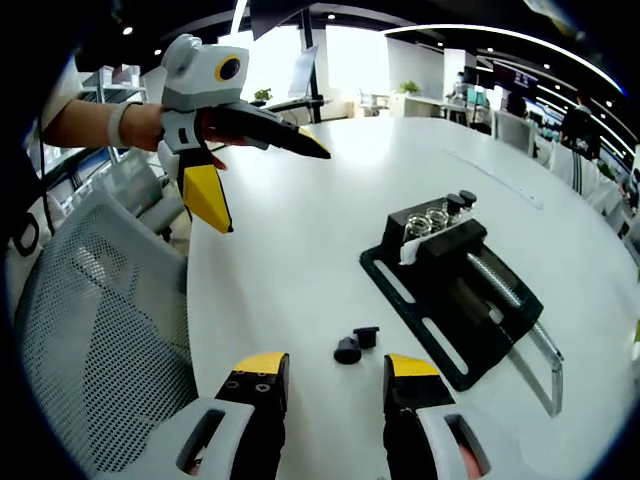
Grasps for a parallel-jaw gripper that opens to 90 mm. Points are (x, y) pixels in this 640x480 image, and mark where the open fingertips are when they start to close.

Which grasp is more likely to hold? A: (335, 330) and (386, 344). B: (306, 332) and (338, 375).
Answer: A

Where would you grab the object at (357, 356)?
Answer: [[338, 327], [376, 366]]

